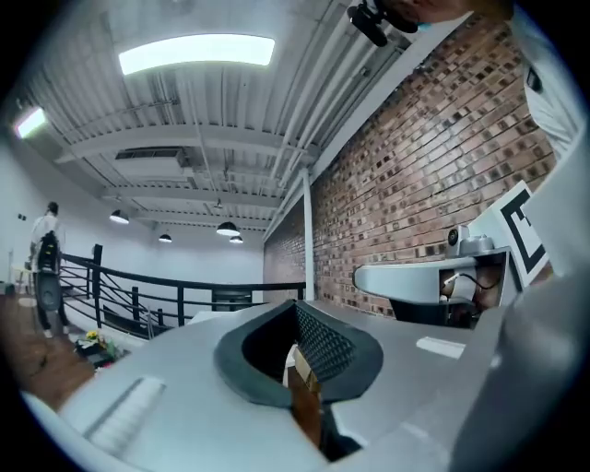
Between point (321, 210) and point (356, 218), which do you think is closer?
point (356, 218)

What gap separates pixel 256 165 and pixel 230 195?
121.9cm

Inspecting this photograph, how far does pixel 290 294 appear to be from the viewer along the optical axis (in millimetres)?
2515

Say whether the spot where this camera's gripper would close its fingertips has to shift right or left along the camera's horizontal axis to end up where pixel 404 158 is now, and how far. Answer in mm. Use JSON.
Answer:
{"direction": "right", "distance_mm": 669}

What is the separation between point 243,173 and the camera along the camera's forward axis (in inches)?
87.01

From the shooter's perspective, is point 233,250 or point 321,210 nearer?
point 321,210

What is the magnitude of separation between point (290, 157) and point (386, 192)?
4.671 ft

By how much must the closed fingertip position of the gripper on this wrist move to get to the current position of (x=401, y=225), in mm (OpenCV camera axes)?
(622, -103, 601)

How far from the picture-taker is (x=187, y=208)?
12.895 ft

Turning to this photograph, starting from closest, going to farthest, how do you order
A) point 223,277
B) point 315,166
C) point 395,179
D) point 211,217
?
point 395,179, point 315,166, point 211,217, point 223,277

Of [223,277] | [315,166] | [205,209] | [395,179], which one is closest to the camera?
[395,179]

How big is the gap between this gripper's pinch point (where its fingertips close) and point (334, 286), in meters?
1.328

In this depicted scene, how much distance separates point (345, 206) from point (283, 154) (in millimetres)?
1143

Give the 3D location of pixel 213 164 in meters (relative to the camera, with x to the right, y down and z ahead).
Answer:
(-1.404, -1.189, 2.045)

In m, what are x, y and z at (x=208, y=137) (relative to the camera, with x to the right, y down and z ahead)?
(-1.068, -1.187, 1.354)

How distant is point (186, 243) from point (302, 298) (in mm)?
5724

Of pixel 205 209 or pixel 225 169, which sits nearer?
pixel 225 169

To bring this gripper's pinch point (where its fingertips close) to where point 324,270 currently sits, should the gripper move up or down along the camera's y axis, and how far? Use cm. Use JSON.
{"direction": "down", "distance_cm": 35.8}

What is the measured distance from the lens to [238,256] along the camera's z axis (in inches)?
223.33

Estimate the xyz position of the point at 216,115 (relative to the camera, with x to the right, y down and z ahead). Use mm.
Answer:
(-1007, -1505, 1310)

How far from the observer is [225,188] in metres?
3.027

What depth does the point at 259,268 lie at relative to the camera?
5906 millimetres

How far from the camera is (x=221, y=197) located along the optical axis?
3.041m

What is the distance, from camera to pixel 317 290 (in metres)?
1.586

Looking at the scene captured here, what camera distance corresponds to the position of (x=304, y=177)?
1780 mm

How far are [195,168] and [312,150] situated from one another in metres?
1.900

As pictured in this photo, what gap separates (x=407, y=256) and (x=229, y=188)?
342.5 centimetres
